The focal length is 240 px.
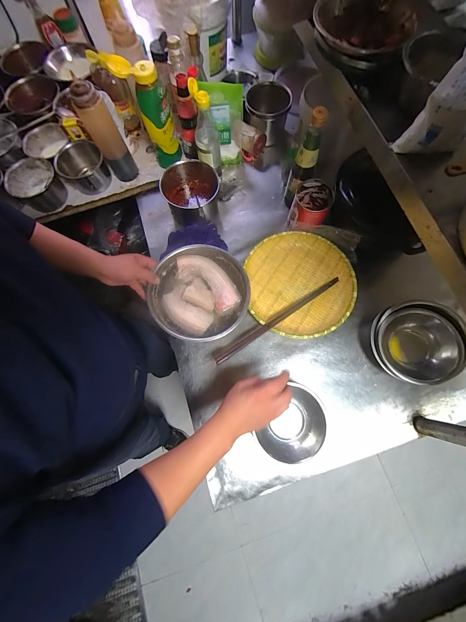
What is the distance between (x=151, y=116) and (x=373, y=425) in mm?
939

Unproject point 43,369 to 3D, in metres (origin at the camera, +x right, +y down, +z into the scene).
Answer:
(-0.198, 0.061, 0.251)

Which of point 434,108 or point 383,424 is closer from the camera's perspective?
point 434,108

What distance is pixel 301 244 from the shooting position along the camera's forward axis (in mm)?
692

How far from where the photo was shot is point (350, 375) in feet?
2.00

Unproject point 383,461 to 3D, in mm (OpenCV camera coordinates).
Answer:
(748, 746, 1194)

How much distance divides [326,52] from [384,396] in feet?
2.40

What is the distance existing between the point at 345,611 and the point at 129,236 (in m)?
1.97

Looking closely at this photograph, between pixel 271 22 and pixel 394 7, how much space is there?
50.4 cm

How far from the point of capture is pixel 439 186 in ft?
1.32

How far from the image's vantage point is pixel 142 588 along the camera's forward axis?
1160 mm

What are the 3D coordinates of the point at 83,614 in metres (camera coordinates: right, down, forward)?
(-0.702, 1.424, 1.131)

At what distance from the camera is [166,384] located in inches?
52.83

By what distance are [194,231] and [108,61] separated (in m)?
0.39

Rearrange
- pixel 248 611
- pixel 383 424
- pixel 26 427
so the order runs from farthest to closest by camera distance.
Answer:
pixel 248 611, pixel 383 424, pixel 26 427

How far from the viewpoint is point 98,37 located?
76.9 cm

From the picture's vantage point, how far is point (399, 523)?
1.16 metres

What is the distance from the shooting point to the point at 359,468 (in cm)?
120.6

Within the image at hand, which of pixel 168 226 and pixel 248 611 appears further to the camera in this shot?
pixel 248 611

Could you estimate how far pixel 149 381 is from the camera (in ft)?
4.39

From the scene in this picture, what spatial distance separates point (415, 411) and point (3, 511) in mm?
747

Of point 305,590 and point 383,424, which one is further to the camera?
point 305,590

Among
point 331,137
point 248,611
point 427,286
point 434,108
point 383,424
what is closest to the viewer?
point 434,108
